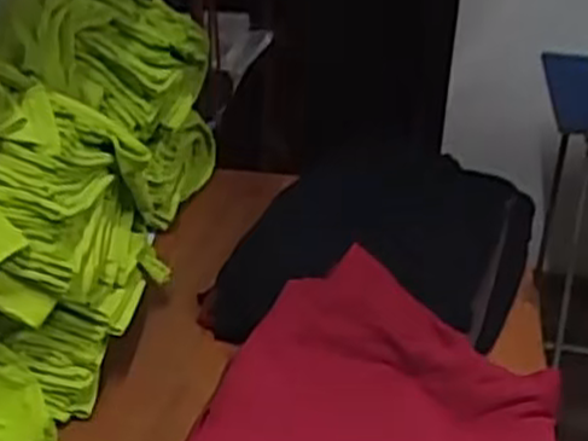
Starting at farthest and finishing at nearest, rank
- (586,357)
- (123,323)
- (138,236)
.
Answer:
(586,357) > (138,236) > (123,323)

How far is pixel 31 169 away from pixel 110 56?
0.328 metres

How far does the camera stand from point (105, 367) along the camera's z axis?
107.8cm

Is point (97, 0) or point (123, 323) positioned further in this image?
point (97, 0)

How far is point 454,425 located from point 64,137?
0.530 metres

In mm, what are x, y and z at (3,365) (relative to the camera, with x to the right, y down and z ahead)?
(-321, 160, 1007)

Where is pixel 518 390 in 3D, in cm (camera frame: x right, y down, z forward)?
(25.0, 19.0, 104.0)

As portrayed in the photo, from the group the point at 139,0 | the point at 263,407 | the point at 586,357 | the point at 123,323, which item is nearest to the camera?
the point at 263,407

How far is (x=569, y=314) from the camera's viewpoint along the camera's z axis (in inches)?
92.31

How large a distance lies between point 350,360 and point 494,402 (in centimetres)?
16.8

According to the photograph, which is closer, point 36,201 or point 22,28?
point 36,201

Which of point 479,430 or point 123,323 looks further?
point 123,323

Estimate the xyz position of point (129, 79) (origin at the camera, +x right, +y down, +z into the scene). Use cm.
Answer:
(-22.5, -19.2, 127.6)

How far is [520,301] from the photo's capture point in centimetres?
139.7

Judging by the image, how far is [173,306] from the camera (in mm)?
1269

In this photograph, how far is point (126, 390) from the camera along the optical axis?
1087 millimetres

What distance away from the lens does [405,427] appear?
3.159ft

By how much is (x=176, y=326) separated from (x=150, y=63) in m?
0.363

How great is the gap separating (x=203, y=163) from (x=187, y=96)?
8.76 inches

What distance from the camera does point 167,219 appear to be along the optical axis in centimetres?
141.9

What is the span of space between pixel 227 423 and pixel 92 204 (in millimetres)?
306

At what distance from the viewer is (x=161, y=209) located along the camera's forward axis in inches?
54.49

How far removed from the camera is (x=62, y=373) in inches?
40.87
